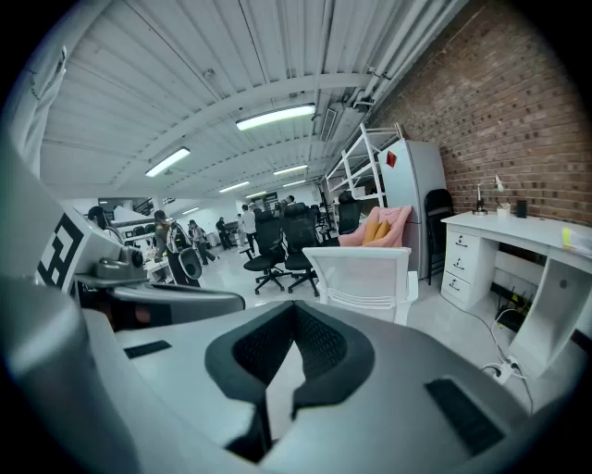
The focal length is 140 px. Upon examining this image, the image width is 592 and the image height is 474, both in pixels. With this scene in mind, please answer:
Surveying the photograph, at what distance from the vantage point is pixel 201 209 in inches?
201.40

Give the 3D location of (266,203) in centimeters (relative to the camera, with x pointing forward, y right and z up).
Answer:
(531.1, -111.5, 114.5)

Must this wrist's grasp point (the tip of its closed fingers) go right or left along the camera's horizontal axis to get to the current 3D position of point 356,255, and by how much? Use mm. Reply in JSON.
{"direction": "right", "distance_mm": 234}

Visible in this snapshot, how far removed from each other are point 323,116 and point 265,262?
313.8 cm

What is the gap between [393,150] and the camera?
1198 millimetres

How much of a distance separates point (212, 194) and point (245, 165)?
1999mm

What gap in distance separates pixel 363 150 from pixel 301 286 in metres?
2.545

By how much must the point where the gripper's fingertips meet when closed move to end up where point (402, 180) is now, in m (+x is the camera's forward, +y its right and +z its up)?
(1.111, 1.133, 0.598)

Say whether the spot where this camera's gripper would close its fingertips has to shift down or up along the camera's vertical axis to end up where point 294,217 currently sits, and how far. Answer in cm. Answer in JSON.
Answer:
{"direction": "up", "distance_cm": 28.0}

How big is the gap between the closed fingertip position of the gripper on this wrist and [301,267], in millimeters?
1517

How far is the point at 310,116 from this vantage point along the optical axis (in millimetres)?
2426

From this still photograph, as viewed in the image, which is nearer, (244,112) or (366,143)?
(366,143)

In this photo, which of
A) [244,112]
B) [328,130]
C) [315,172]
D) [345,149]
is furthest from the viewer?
[315,172]

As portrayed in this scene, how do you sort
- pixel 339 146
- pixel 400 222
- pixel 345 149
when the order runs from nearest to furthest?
pixel 400 222 < pixel 345 149 < pixel 339 146

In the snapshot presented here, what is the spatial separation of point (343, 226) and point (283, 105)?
7.682ft

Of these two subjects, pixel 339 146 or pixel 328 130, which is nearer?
pixel 328 130

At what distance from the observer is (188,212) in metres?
5.081

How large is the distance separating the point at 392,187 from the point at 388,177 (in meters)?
0.139

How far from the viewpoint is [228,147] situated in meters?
2.901

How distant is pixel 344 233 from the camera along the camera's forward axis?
1.789 meters

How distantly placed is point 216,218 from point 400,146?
19.475 ft

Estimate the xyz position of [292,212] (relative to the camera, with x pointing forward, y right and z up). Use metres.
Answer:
(1.992, -0.042, 0.291)

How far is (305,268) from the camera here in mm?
1590

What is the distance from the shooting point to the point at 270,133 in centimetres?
285.2

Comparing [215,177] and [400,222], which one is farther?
[215,177]

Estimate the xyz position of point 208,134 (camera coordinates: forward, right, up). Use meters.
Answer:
(2.156, -1.703, 1.920)

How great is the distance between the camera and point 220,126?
205.1cm
